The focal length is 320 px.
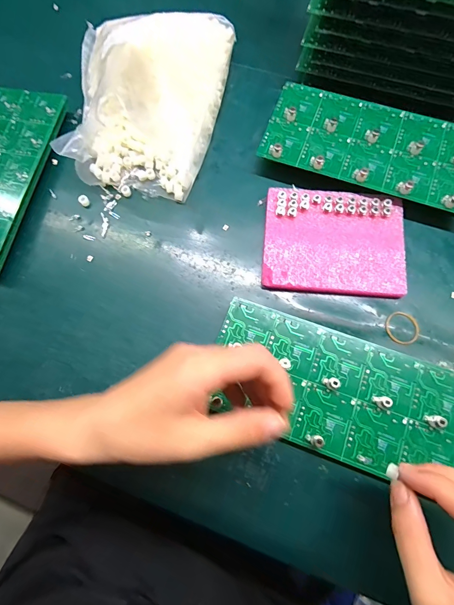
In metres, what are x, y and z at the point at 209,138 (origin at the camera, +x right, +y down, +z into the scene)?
(-0.020, -0.190, 0.373)

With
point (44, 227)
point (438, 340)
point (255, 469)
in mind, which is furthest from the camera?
point (44, 227)

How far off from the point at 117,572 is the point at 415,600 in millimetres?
303

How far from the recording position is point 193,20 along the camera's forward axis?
369mm

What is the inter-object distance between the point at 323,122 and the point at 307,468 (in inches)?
13.82

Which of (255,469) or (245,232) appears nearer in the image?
(255,469)

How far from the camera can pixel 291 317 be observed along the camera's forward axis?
306mm

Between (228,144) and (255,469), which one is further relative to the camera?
(228,144)

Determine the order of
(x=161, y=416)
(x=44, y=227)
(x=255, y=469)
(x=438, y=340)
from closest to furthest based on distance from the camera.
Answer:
(x=161, y=416) → (x=255, y=469) → (x=438, y=340) → (x=44, y=227)

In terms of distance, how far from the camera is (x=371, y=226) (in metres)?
0.33

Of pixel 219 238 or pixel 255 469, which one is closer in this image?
pixel 255 469

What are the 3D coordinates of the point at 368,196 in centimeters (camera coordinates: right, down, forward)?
(14.7, -11.0, 33.3)

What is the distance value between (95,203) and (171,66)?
0.17 metres

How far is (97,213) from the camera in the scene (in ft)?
1.17

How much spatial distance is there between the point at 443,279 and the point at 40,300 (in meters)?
0.41

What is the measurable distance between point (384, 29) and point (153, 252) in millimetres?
326

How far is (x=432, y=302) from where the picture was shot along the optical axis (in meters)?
0.32

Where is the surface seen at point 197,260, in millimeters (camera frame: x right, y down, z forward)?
(-31, -44, 337)

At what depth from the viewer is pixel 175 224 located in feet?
1.15

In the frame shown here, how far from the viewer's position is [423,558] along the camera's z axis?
7.23 inches

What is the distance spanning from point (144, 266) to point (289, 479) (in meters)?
0.25

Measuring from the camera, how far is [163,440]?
0.576ft

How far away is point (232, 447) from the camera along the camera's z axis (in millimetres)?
184
